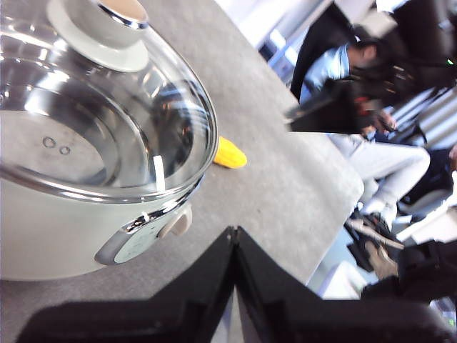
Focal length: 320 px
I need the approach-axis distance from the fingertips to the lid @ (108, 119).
24.1 cm.
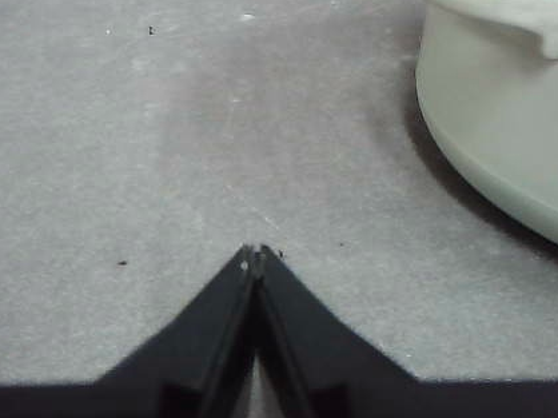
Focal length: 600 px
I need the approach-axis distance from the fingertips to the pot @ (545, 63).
9.8 cm.
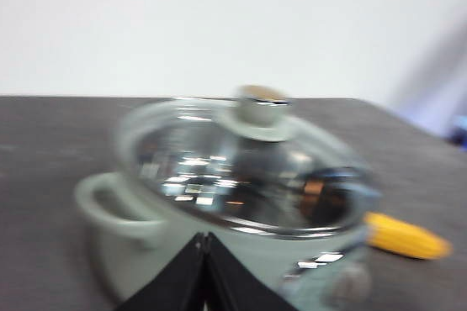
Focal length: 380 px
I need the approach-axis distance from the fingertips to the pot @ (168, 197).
12.2 cm.
